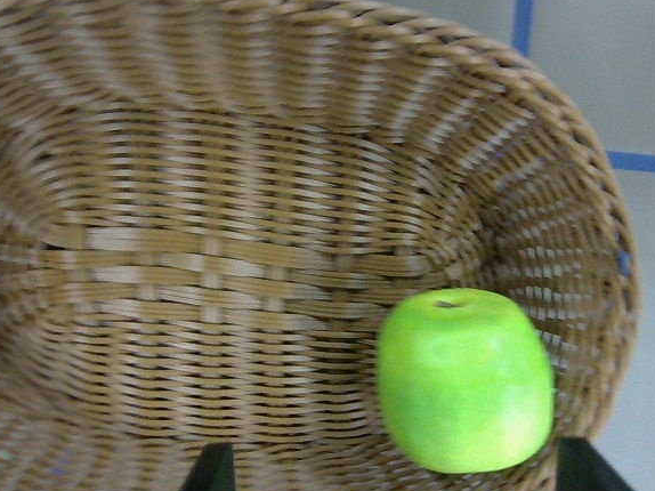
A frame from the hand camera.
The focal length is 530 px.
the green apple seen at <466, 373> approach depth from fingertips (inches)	2.4
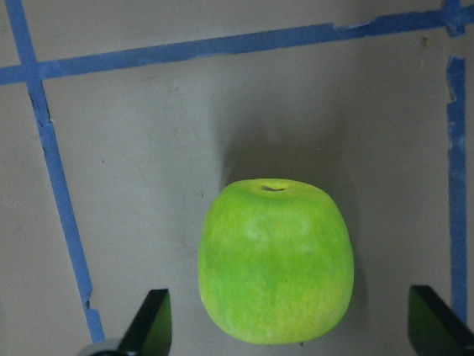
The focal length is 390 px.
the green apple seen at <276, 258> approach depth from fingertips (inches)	0.5
